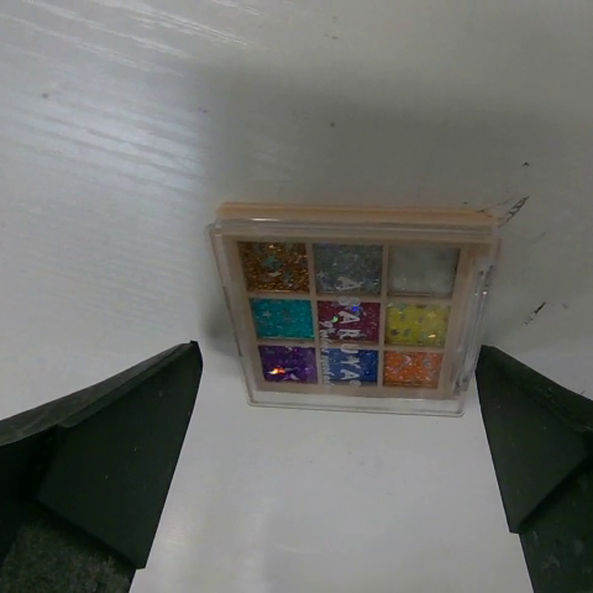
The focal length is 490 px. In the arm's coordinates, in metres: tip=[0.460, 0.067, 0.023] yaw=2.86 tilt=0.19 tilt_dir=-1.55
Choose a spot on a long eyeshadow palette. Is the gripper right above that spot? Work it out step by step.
Long eyeshadow palette: at (356, 303)
Going straight down, the gripper lands at: (335, 353)
Offset right in the picture ≈ 0.007 m
Offset up in the picture ≈ 0.021 m
Picture right, in the arm's axes = (cos(yaw), sin(yaw)) = (cos(2.86), sin(2.86)) = (-0.961, 0.278)
Picture up, in the arm's axes = (-sin(yaw), cos(yaw)) = (-0.278, -0.961)
Move = offset right * picture right + offset up * picture up = 0.007 * (-0.961, 0.278) + 0.021 * (-0.278, -0.961) = (-0.013, -0.018) m
New position = tip + move = (0.460, 0.067) + (-0.013, -0.018) = (0.447, 0.049) m
Length of the move = sqrt((-0.013)^2 + (-0.018)^2) = 0.022 m
Lined up (within 0.02 m)? 0.022 >= 0.02, so no
